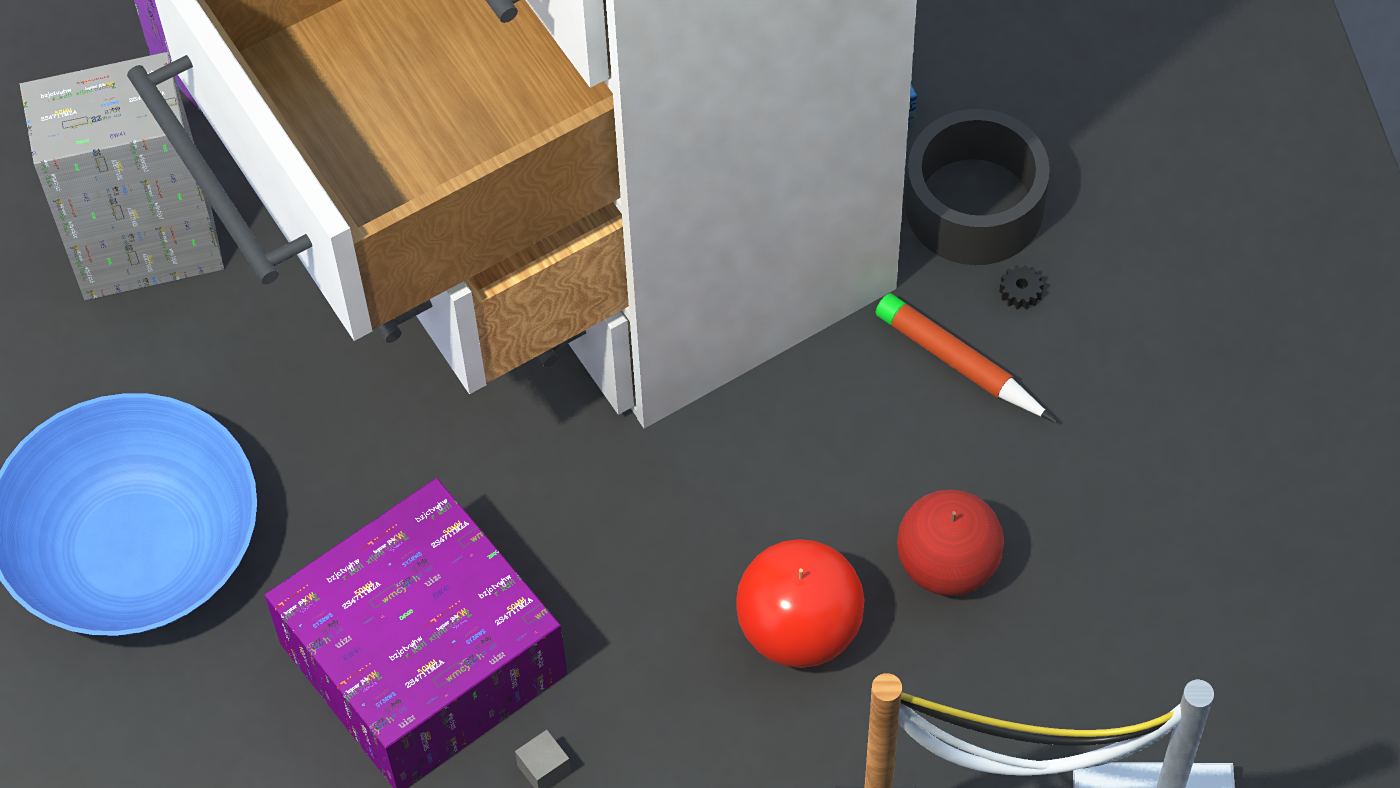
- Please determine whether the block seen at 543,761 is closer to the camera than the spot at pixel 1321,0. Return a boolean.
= true
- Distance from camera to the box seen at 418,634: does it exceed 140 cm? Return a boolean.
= true
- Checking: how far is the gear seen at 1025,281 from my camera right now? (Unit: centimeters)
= 209
